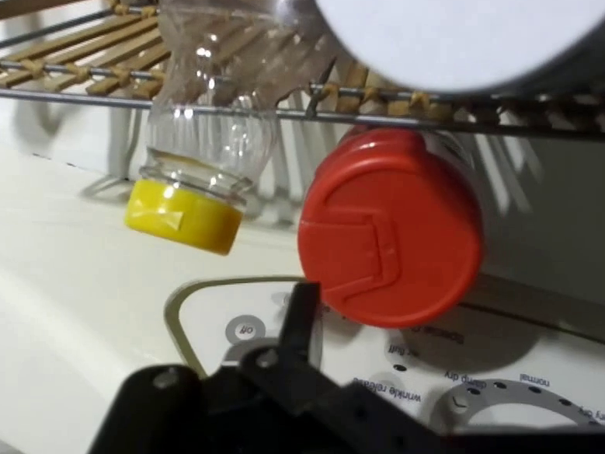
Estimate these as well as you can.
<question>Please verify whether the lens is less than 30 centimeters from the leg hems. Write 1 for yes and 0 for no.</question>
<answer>can't see any leg hems</answer>
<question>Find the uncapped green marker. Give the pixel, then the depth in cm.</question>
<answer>no uncapped green marker in view</answer>
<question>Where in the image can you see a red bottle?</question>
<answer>(392, 232)</answer>
